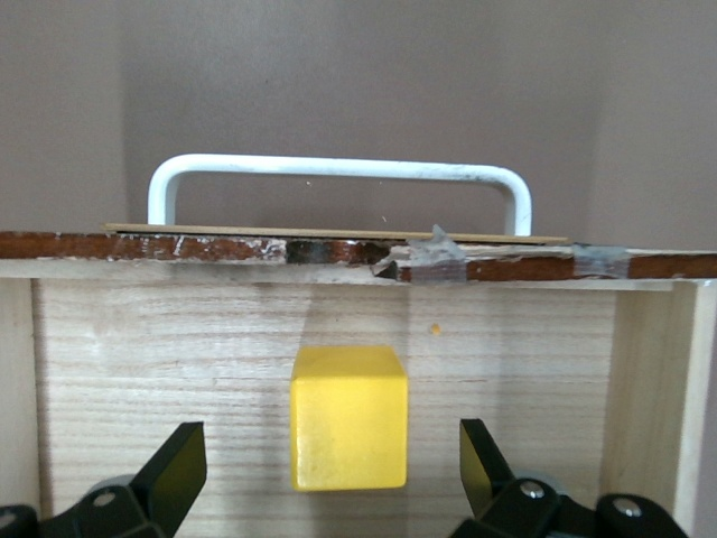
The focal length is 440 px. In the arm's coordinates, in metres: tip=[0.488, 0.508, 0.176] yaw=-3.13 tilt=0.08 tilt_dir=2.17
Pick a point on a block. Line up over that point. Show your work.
Block: pixel (347, 417)
Spot straight below the gripper: (332, 413)
Offset right in the image ≈ 0.006 m
Offset up in the image ≈ -0.002 m
Image right, in the arm's axes = (cos(yaw), sin(yaw)) = (cos(-3.13), sin(-3.13)) = (-1.000, -0.012)
Image up, in the arm's axes = (-sin(yaw), cos(yaw)) = (0.012, -1.000)
Move = offset right × image right + offset up × image up = 0.006 × (-1.000, -0.012) + (-0.002) × (0.012, -1.000) = (-0.006, 0.002) m
New position = tip + move = (0.488, 0.508) + (-0.006, 0.002) = (0.482, 0.510) m
Length of the move = √((-0.006)² + 0.002²) = 0.006 m
Lined up already (within 0.02 m)? 0.006 < 0.02, so yes
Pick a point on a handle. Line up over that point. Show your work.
Handle: pixel (336, 172)
Spot straight below the gripper: (332, 413)
Offset right in the image ≈ 0.003 m
Offset up in the image ≈ 0.096 m
Image right, in the arm's axes = (cos(yaw), sin(yaw)) = (cos(-3.13), sin(-3.13)) = (-1.000, -0.012)
Image up, in the arm's axes = (-sin(yaw), cos(yaw)) = (0.012, -1.000)
Move = offset right × image right + offset up × image up = 0.003 × (-1.000, -0.012) + 0.096 × (0.012, -1.000) = (-0.002, -0.096) m
New position = tip + move = (0.488, 0.508) + (-0.002, -0.096) = (0.486, 0.412) m
Length of the move = √((-0.002)² + (-0.096)²) = 0.096 m
Lined up already (within 0.02 m)? 0.096 ≥ 0.02, so no
